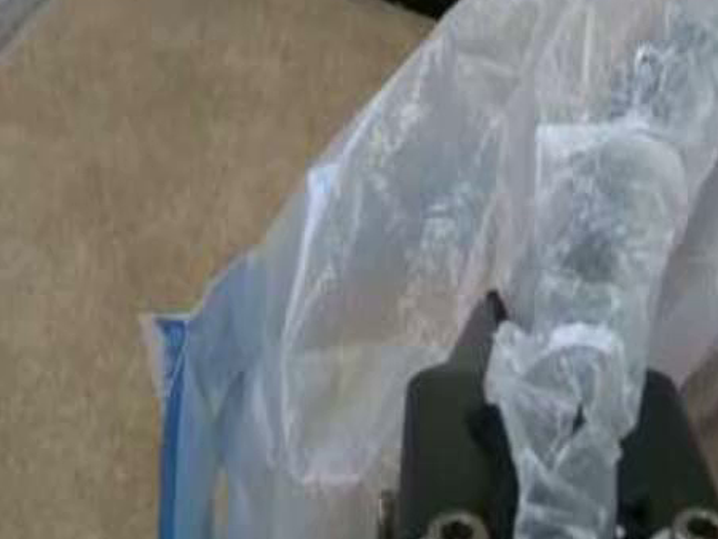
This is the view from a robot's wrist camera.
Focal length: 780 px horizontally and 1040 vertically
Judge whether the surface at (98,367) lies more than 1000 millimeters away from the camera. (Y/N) N.
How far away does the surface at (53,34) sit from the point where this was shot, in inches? 34.6 inches.
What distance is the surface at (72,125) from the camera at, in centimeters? 78.3 centimeters.
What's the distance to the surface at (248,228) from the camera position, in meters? 0.737 meters.
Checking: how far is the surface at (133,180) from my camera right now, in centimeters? 74.9 centimeters.
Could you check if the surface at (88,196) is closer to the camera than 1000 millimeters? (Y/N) Y.
